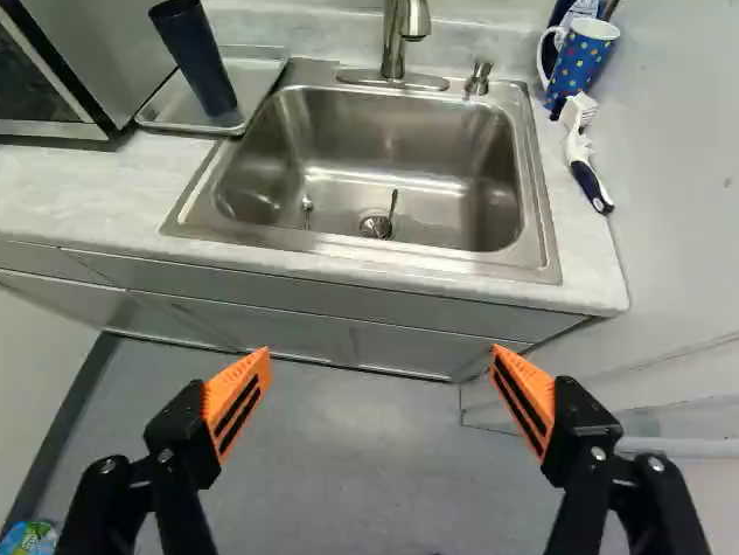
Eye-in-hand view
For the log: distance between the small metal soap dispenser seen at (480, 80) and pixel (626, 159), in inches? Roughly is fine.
My estimate is 14 inches.

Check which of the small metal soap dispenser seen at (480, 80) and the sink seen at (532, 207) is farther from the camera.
The small metal soap dispenser.

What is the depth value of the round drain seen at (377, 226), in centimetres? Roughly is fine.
Estimated at 73 centimetres.

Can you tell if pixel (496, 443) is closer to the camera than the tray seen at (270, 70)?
No.

